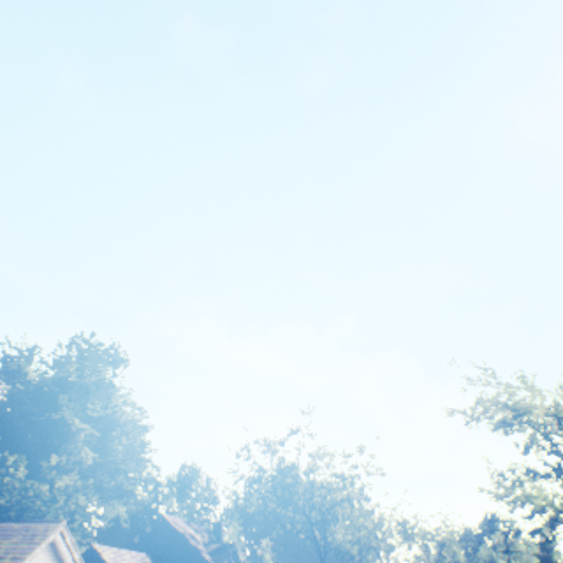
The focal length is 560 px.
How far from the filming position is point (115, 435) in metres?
73.0

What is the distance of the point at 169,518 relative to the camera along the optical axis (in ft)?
152

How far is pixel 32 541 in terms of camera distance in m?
23.8

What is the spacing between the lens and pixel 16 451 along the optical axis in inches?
2381

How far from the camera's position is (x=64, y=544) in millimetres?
25671

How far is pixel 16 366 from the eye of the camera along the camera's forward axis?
74.0 metres

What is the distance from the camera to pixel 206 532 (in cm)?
5257

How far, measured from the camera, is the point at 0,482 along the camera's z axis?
5547 cm
